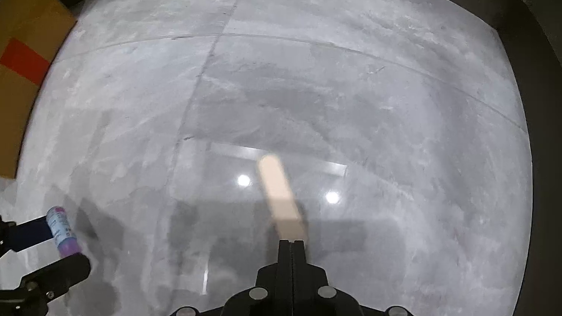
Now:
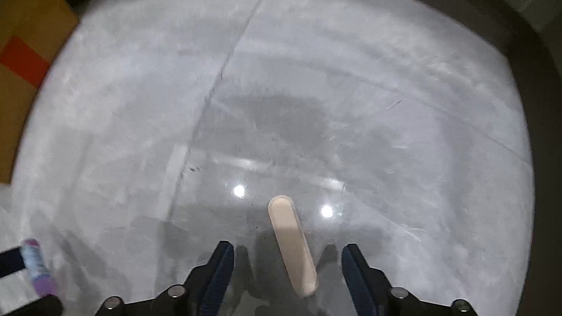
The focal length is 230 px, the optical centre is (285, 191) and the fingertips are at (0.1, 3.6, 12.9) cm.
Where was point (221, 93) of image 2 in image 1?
[212, 70]
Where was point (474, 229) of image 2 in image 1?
[469, 191]
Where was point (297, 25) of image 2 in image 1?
[282, 5]
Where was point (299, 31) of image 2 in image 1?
[284, 10]
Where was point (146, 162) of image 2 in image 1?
[143, 137]
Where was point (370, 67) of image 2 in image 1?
[353, 38]
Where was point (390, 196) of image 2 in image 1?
[377, 154]
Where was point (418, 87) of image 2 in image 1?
[403, 54]
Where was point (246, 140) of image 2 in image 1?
[235, 108]
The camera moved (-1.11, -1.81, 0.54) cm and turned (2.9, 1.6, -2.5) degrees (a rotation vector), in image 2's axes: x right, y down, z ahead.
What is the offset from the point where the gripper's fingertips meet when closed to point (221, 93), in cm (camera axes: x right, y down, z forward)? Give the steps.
Match in image 1: (212, 70)
Lens distortion: too large to triangulate
Estimated depth ~ 16.4 cm
Right of the camera ~ -5.0 cm
Down from the camera ~ -7.6 cm
From the fingertips = (right, down, depth) - fingertips = (-5.0, -7.6, 16.4) - (0.1, 3.6, 12.9) = (-5.1, -11.2, 3.5) cm
Would the fingertips close on that exact spot? no
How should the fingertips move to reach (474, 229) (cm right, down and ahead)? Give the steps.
Match in image 1: (469, 191)
Lens distortion: too large to triangulate
Estimated depth ~ 14.3 cm
Right of the camera ~ 16.0 cm
Down from the camera ~ 3.3 cm
From the fingertips = (right, down, depth) - fingertips = (16.0, 3.3, 14.3) - (0.1, 3.6, 12.9) = (15.9, -0.3, 1.4) cm
Would the fingertips close on that exact spot? no
